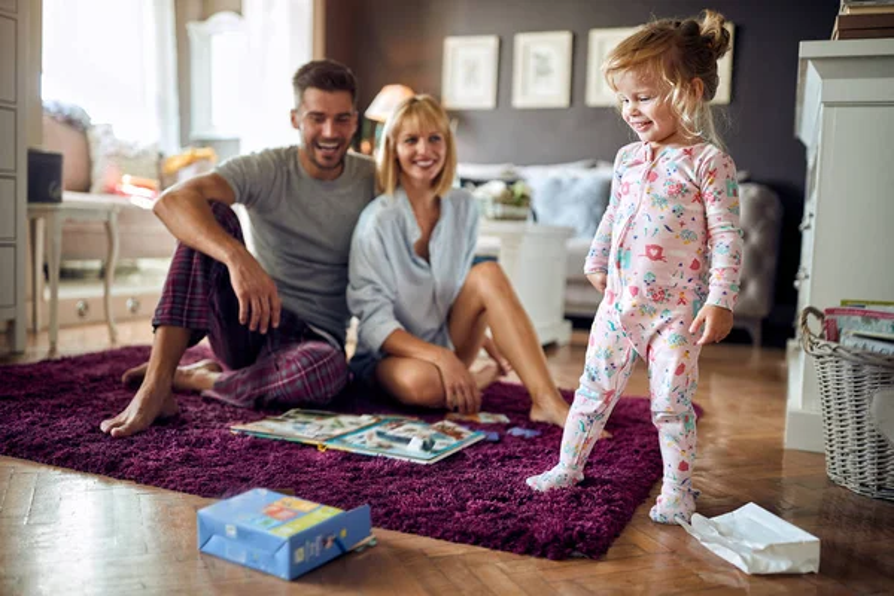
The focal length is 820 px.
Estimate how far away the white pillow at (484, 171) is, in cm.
507.0
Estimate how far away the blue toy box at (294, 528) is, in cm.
116.7
